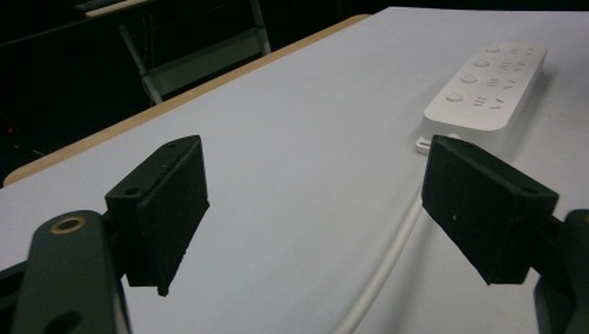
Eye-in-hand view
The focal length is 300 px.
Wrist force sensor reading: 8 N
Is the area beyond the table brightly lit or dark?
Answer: The area beyond the table is dark.
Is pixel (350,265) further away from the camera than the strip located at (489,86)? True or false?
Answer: false
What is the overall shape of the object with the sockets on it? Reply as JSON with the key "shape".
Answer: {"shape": "long rectangular block with rounded corners"}
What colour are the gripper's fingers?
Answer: The gripper's fingers are black.
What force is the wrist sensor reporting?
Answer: The wrist sensor is reporting a force of 8 N.
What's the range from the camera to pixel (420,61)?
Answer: 45.8 cm
